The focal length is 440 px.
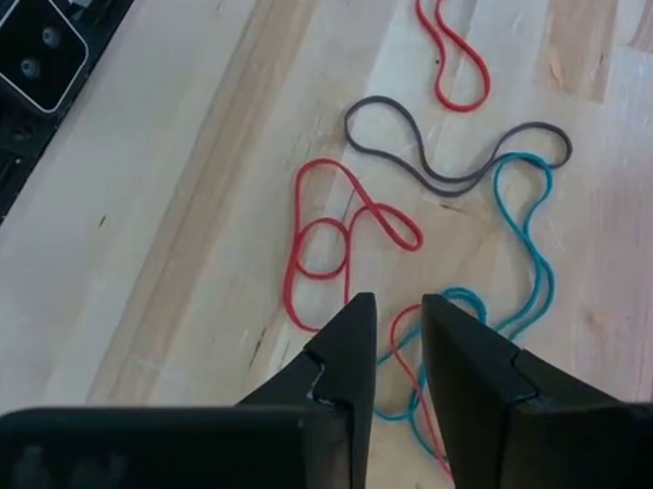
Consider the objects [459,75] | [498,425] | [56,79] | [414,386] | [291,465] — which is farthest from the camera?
[459,75]

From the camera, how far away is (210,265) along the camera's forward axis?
21.5 cm

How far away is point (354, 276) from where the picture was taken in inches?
8.37

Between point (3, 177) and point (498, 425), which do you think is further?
point (3, 177)

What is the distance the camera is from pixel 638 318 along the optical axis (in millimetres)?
207

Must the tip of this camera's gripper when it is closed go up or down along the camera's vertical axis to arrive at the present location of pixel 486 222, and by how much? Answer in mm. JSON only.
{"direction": "up", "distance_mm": 30}

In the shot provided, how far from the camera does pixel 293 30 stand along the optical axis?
253 millimetres

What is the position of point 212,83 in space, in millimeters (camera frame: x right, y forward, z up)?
(-60, 243, 86)

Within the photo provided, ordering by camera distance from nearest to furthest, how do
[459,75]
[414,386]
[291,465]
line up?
[291,465] < [414,386] < [459,75]

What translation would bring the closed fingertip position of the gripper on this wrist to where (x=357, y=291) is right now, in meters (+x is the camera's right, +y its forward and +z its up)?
(-0.006, 0.103, -0.004)

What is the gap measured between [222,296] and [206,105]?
0.103 metres

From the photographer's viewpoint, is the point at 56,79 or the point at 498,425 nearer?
the point at 498,425

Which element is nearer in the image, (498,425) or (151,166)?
(498,425)

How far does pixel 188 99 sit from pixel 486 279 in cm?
17.9

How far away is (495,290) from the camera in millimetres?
211

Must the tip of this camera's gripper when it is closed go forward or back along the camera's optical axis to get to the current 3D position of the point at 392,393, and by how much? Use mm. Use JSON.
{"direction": "forward", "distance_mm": 90}

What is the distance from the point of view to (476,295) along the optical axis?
0.689ft

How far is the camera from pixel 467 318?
8.9cm

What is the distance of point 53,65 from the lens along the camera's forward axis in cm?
21.7

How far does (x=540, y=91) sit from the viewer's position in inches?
9.56

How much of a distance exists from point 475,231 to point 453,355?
0.149 m

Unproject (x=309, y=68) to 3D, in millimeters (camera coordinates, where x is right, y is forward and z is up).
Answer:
(-9, 246, 97)

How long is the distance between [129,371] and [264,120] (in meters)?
0.137

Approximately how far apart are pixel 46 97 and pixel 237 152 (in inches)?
3.50

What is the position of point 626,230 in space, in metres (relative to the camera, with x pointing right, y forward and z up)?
(0.158, 0.219, 0.008)

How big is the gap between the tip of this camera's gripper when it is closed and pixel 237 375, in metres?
0.117

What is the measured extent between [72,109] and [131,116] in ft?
0.098
